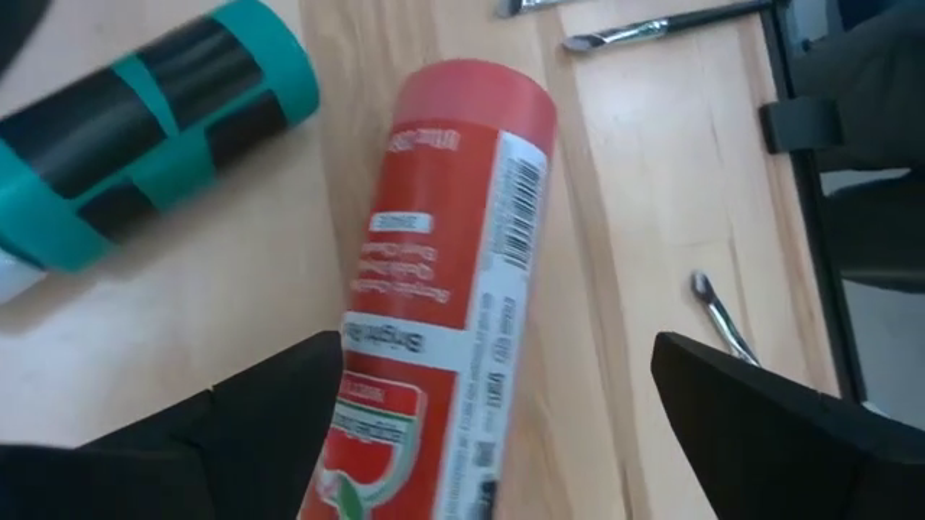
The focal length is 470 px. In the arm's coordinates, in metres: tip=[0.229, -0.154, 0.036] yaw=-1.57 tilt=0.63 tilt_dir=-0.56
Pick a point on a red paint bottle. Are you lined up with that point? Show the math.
Red paint bottle: pixel (435, 305)
Going straight down, the gripper lands at: (505, 346)
Gap right in the image ≈ -0.017 m
Gap up in the image ≈ 0.009 m
Image right, in the arm's axes = (cos(yaw), sin(yaw)) = (cos(-1.57), sin(-1.57)) = (0.001, -1.000)
Image up, in the arm's axes = (-sin(yaw), cos(yaw)) = (1.000, 0.001)
Move = gap right × image right + gap up × image up = -0.017 × (0.001, -1.000) + 0.009 × (1.000, 0.001) = (0.009, 0.017) m
New position = tip + move = (0.229, -0.154) + (0.009, 0.017) = (0.238, -0.137) m
Length of the move = √(0.009² + 0.017²) = 0.019 m
Lined up (within 0.02 m)? 0.019 < 0.02, so yes
